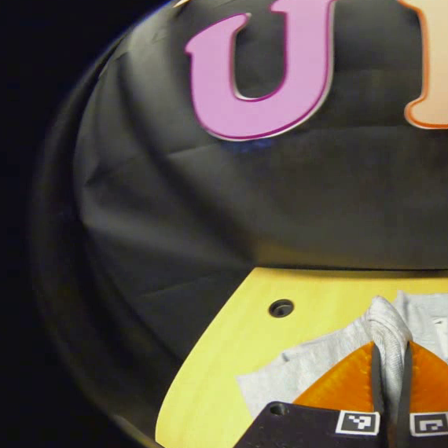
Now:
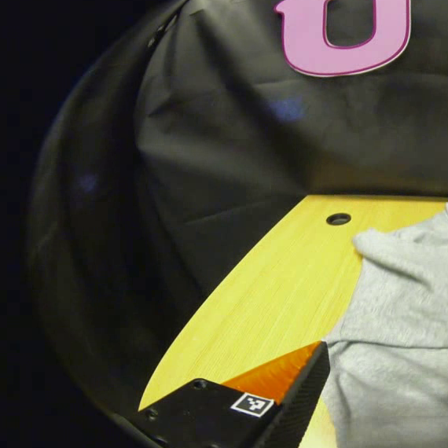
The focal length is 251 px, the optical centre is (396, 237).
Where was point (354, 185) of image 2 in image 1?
[298, 261]
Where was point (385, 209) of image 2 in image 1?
[331, 293]
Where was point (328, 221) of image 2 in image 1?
[270, 310]
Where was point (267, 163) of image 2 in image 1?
[204, 239]
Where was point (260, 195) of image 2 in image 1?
[205, 271]
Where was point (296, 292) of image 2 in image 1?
[240, 409]
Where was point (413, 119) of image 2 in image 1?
[351, 187]
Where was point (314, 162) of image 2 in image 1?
[250, 238]
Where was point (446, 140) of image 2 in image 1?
[394, 209]
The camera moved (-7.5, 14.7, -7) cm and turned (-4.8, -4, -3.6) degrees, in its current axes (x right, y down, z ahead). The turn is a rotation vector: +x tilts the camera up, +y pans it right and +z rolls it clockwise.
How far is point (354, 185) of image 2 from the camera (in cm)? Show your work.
Match in image 1: (298, 261)
Lens distortion: too large to triangulate
Estimated depth ≈ 59.0 cm
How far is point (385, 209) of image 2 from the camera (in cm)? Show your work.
Match in image 1: (331, 293)
Lens distortion: too large to triangulate
Estimated depth ≈ 55.4 cm
